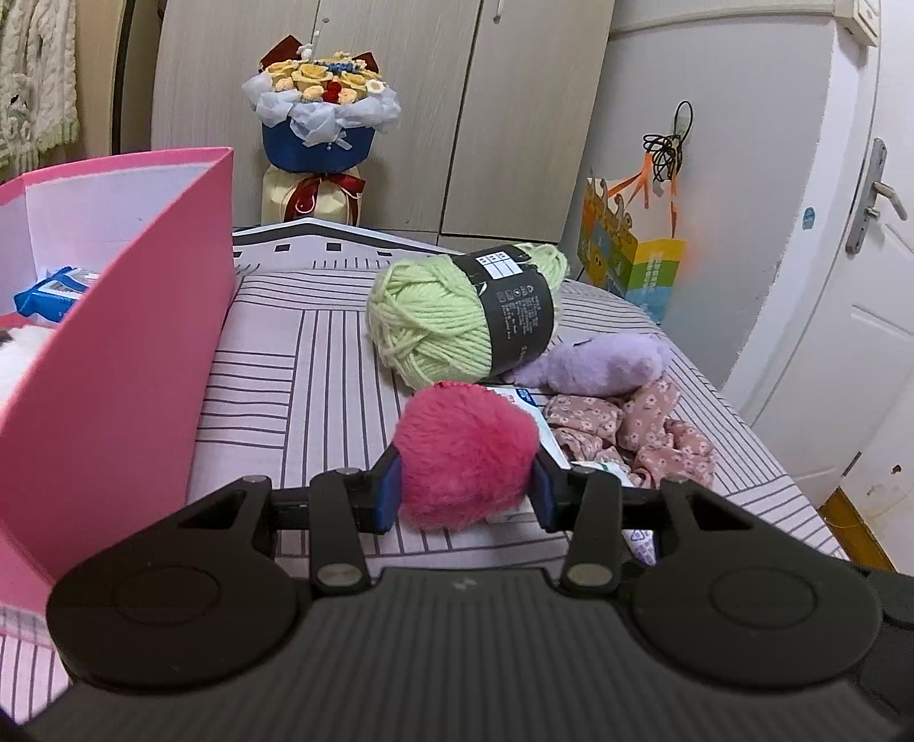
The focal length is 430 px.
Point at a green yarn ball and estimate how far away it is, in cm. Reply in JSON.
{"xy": [427, 320], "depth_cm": 21.2}
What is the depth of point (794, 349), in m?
0.58
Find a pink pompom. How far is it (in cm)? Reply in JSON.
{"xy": [468, 447], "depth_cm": 13.7}
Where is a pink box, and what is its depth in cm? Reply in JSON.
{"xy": [100, 423], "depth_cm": 7.7}
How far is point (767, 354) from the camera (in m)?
0.58
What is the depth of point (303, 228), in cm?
44.1
